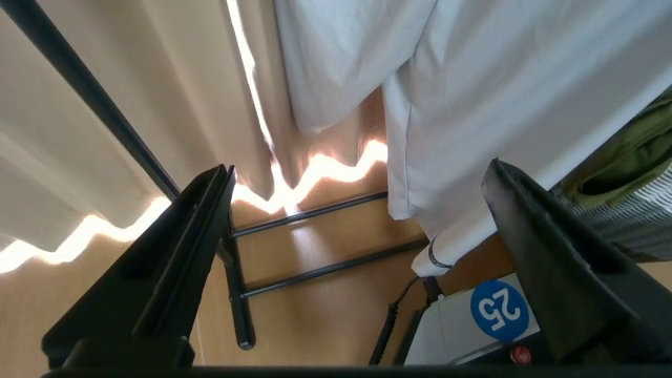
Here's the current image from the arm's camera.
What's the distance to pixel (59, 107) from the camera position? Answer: Pixel (59, 107) sits about 58.1 cm away.
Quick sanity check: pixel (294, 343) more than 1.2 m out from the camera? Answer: no
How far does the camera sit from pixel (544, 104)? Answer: Roughly 30.4 cm from the viewpoint.
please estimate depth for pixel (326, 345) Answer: That's 78.6 cm.
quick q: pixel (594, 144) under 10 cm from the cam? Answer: no
